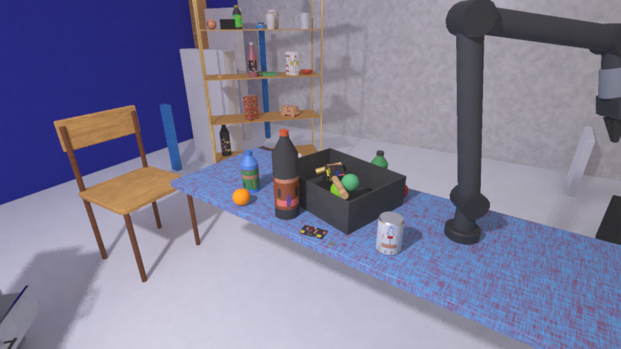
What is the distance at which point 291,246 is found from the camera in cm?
207.5

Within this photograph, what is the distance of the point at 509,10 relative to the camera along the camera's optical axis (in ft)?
2.547

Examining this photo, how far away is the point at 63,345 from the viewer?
1437 millimetres

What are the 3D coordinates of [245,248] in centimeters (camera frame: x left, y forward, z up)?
(41.1, 205.2, -46.7)

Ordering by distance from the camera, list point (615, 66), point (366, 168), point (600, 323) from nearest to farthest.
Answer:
point (600, 323) < point (615, 66) < point (366, 168)

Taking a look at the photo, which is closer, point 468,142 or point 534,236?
point 468,142

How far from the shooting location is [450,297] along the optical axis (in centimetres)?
81.2

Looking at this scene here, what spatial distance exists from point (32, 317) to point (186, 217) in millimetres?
1107

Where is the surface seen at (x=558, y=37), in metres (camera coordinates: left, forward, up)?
(-0.614, 0.811, 0.341)

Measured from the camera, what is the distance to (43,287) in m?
1.760

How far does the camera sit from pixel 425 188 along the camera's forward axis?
2806mm

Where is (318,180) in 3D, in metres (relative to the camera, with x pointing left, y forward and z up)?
(-0.035, 1.424, -0.026)

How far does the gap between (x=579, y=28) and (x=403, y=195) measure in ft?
2.222

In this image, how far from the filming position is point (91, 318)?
1.570 metres

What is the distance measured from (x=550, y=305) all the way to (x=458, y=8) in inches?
29.28

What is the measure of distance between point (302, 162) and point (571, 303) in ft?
3.123

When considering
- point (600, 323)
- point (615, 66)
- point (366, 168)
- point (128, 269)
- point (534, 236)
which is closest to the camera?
point (600, 323)

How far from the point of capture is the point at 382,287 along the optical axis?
1747 mm

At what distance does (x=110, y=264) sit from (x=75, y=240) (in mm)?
428

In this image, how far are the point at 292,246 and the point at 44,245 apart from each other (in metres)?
1.587

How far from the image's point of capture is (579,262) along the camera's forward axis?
930 mm

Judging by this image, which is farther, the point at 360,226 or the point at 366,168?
the point at 366,168
